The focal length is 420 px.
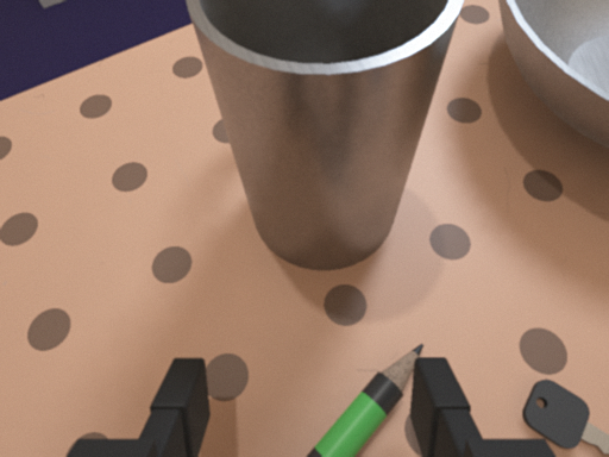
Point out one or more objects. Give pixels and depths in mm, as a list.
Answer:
- key [562,417]: 154 mm
- mug [324,118]: 100 mm

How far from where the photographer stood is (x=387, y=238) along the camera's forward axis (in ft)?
0.635

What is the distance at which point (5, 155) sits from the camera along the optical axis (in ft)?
0.739

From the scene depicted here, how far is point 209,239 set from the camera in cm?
19.7

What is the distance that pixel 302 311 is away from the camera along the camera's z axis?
0.589 ft

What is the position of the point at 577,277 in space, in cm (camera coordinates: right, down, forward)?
(11.8, 2.1, 18.1)

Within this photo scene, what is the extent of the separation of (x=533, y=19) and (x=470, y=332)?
181mm

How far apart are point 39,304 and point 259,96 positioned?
0.152 metres

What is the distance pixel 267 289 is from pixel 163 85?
0.466ft

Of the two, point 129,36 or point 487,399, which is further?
point 129,36

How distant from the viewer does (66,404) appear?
166mm

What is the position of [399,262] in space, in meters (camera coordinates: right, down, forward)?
(0.042, 0.015, 0.188)

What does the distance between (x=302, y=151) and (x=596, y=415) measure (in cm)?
14.9

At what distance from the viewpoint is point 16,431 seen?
162 mm

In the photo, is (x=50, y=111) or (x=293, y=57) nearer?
(x=293, y=57)

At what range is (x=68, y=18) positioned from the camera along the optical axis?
5.499 ft

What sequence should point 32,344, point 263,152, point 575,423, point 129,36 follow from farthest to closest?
point 129,36 > point 32,344 > point 575,423 > point 263,152

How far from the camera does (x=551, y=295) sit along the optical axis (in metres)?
0.178
